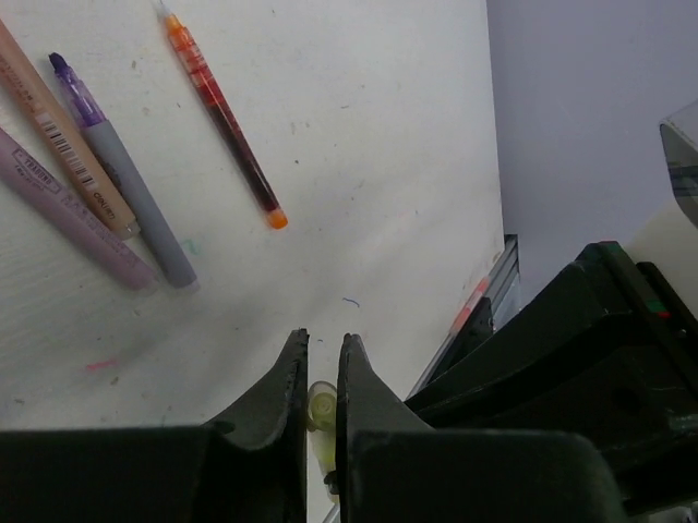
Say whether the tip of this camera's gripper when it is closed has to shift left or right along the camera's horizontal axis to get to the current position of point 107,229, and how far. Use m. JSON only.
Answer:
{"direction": "left", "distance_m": 0.088}

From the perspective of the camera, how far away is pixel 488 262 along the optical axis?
2.056ft

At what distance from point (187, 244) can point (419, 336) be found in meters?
0.28

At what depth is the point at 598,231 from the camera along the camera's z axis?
67.7 cm

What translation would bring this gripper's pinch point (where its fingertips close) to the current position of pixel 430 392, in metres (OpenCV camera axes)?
(0.035, 0.022, 0.008)

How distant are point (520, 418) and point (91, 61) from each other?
20.4 centimetres

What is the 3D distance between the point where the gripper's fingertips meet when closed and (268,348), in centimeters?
11.6

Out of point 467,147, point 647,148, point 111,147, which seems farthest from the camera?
point 647,148

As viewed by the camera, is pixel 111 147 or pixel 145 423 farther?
pixel 145 423

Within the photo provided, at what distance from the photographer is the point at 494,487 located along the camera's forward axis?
3.1 cm

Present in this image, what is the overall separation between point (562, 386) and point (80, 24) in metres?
0.21

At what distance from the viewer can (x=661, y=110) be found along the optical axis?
570 millimetres

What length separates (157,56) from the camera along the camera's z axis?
0.18 metres

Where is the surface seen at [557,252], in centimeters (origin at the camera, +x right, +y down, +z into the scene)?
(34.5, -2.2, 72.4)

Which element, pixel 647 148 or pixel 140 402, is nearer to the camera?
pixel 140 402

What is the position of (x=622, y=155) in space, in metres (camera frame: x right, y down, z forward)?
(0.389, -0.161, 0.615)

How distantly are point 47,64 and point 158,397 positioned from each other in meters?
0.14

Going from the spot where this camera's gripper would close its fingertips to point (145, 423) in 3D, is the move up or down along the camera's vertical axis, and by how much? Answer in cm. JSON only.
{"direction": "down", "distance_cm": 4.6}

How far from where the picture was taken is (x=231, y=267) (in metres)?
0.23

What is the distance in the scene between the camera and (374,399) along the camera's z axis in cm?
8.7

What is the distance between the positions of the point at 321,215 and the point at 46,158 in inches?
6.41

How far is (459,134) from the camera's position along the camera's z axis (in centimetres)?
50.6

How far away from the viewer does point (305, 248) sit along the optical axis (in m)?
0.28

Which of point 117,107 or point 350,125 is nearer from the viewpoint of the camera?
point 117,107

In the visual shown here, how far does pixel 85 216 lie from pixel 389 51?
11.42 inches

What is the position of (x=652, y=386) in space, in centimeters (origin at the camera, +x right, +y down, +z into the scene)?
(7.8, 3.2, 11.1)

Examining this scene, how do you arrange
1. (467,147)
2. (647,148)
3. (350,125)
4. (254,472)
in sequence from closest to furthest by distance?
(254,472), (350,125), (467,147), (647,148)
